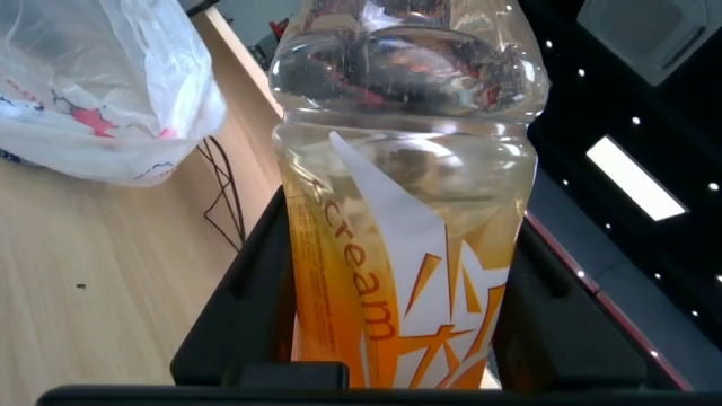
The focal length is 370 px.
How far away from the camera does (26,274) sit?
0.223 metres

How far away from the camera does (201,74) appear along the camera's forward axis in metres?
0.424

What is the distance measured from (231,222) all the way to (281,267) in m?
0.488

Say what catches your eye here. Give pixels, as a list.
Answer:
- orange-and-white label (394,294)

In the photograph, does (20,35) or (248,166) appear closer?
(20,35)

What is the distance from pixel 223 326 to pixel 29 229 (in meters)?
0.260

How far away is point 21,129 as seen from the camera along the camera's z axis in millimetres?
247

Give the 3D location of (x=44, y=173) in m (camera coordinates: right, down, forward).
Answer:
(-0.249, -0.023, 0.291)

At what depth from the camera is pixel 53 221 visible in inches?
10.51

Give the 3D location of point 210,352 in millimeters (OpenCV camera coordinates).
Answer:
(-27, 27, 68)

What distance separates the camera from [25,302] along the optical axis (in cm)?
21.1

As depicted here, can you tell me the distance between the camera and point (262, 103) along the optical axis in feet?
2.055

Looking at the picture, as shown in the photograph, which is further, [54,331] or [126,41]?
[126,41]

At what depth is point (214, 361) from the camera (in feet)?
0.216

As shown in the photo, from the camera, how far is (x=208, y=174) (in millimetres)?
592

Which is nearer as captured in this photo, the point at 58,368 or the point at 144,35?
the point at 58,368

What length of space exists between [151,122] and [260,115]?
0.722ft

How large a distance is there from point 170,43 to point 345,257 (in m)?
0.446
